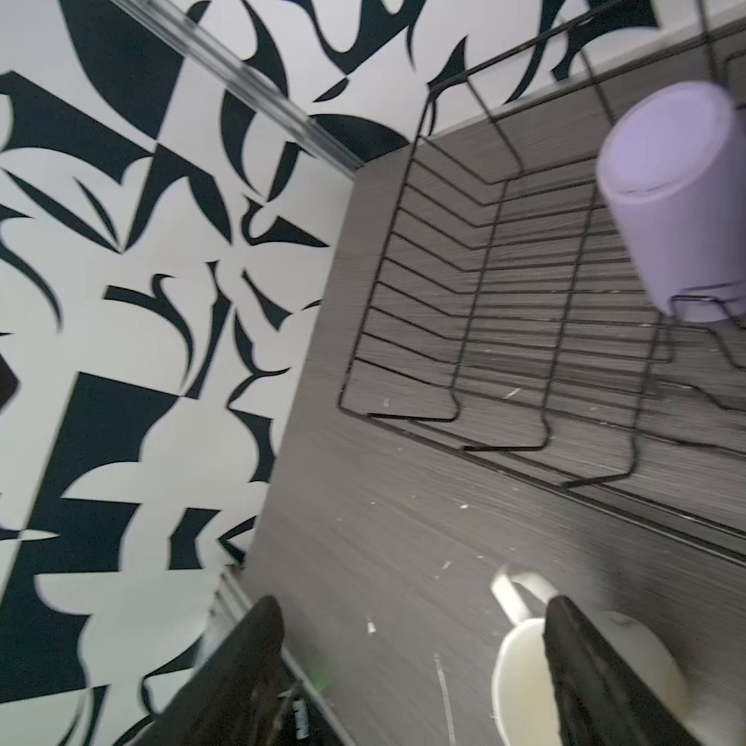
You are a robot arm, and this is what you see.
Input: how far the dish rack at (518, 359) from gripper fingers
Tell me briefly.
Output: Around 0.341 m, I'd say.
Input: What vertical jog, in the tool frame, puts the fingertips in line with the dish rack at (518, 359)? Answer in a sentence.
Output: The up/down offset of the dish rack at (518, 359) from the tool axis, in the end effector's frame, is 0.083 m down.
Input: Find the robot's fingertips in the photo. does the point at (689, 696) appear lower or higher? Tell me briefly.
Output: In the photo, the point at (689, 696) appears lower than the robot's fingertips.
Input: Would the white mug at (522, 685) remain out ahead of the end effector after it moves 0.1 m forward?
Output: nope
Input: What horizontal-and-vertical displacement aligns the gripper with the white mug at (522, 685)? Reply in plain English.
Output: 0.061 m to the right and 0.181 m down in the gripper's frame.
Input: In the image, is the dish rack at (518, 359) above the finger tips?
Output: Yep.
